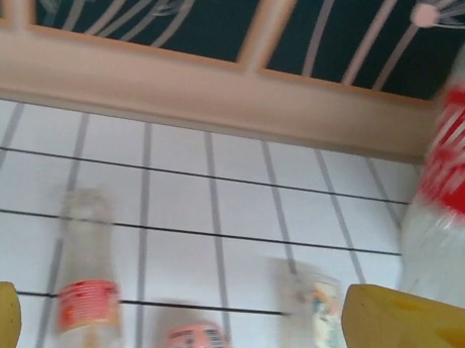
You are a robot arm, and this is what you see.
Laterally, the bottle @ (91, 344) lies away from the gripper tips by 7.9cm left.
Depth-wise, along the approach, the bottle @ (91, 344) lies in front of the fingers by 17.7cm.
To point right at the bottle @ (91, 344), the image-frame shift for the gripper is down.
